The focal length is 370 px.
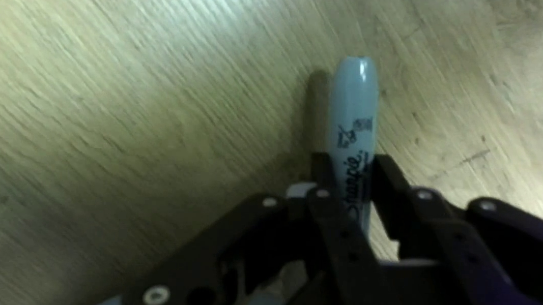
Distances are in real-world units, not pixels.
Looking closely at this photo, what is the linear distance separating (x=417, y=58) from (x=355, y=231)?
0.130 m

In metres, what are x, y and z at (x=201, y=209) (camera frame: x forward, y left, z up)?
(0.181, 0.034, -0.028)

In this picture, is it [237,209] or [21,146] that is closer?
[237,209]

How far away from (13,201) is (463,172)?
22.9 centimetres

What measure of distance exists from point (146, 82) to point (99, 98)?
0.067ft

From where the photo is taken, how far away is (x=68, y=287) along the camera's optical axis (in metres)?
0.172

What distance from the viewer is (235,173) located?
18.1 cm

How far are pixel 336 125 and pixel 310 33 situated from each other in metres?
0.049

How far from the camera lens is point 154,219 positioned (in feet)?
0.577

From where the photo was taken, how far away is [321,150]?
0.190 metres

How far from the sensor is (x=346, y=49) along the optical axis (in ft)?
0.600

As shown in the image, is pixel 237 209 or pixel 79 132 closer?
pixel 237 209

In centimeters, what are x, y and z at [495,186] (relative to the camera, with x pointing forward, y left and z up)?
(22.6, -13.7, -2.1)

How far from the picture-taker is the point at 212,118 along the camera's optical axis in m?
0.173

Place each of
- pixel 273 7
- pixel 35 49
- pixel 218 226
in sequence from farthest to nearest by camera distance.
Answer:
1. pixel 273 7
2. pixel 35 49
3. pixel 218 226

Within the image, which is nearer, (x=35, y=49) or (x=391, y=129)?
(x=35, y=49)

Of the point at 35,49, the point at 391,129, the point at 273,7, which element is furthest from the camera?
the point at 391,129

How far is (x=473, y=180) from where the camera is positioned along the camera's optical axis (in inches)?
8.69

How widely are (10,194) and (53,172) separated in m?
0.019

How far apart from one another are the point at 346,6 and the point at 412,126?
73 mm

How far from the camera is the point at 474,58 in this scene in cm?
20.3

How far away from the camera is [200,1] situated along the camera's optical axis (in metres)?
0.161

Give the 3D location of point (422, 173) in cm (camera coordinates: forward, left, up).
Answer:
(21.0, -8.5, -1.2)
